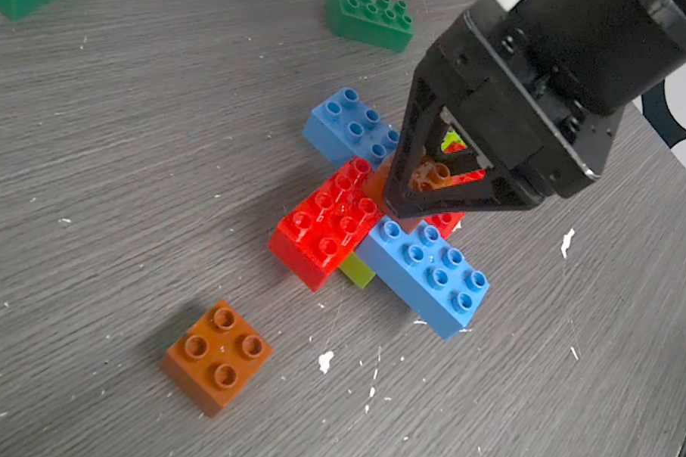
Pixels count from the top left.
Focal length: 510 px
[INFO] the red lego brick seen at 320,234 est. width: 0.031 m
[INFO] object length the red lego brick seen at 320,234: 0.051 m
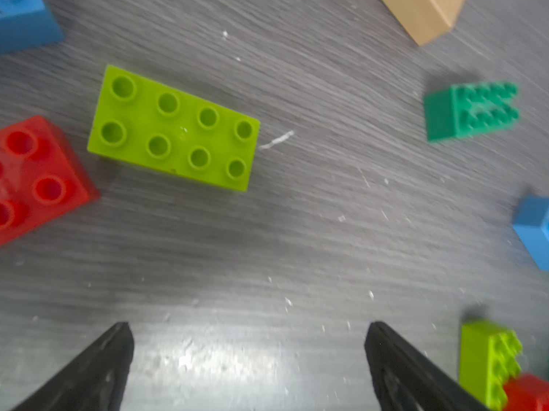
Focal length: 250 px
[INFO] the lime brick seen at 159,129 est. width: 0.031 m
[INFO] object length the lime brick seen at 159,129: 0.062 m
